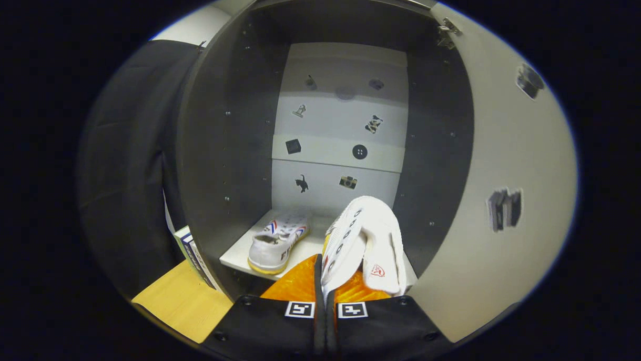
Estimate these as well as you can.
Report the point-to-point distance between the open shoe cabinet at 224,149 and point 308,221. Use millimetres. Digits only. -> 243
Report the point-to-point distance between point 324,231 and point 193,218. Use millimetres. Digits only. -> 272
Report the point-to-point distance between point 433,224 and point 332,141. Use millimetres. Digits only. -> 315
Report the point-to-point distance between point 427,220 and point 183,158. Use millimetres. Digits only. -> 365
How much farther from the camera is point 308,221 than the open shoe cabinet at 224,149 (millimetres)? Digits only. -> 128
Along the viewing direction, how far away is point 324,231 (millimetres)? Digits only. -> 371
Estimate how far from the lens point 193,218 is. Use millimetres. Digits only. -> 183
depth from camera for point 427,220
Use millimetres. Digits only. -> 235
